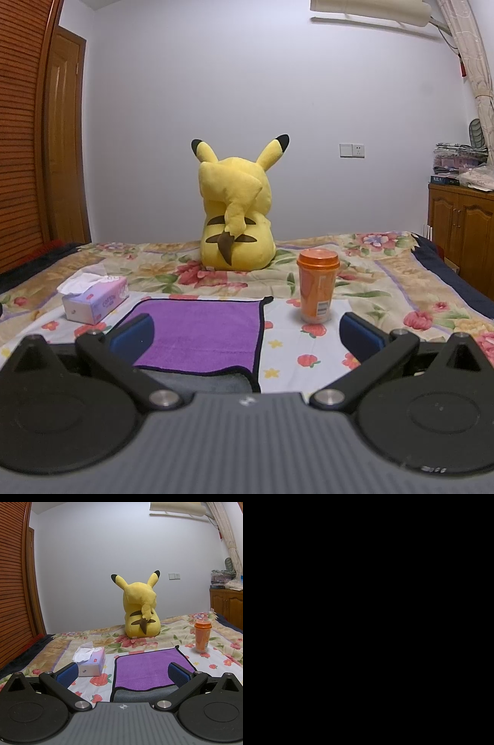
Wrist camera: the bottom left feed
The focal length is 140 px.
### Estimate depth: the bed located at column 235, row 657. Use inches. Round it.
approx. 18 in

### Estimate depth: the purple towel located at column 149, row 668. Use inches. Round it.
approx. 19 in

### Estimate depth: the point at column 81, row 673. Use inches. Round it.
approx. 19 in

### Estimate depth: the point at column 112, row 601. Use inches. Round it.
approx. 73 in

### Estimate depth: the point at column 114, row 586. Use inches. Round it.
approx. 71 in

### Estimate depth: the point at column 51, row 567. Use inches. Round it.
approx. 67 in

